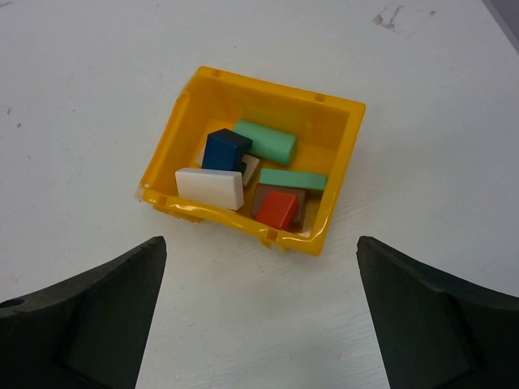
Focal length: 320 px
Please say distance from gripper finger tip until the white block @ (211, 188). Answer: 11.7 cm
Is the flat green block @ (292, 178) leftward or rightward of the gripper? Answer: right
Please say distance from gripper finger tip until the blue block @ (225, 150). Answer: 12.8 cm
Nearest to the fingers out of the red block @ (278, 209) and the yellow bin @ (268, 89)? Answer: the red block
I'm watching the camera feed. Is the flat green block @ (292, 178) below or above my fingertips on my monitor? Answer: above
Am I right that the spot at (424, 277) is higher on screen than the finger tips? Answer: no
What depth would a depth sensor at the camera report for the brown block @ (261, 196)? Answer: 26.6 cm
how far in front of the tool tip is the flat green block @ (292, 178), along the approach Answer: 10.2 cm
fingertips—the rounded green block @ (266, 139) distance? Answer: 15.1 cm
